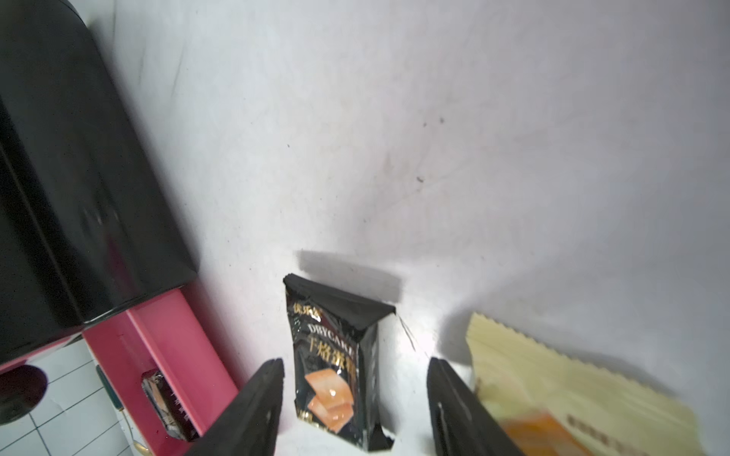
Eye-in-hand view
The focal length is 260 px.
**to reach the black cookie packet located at <333, 317> do the jaws go right?**
No

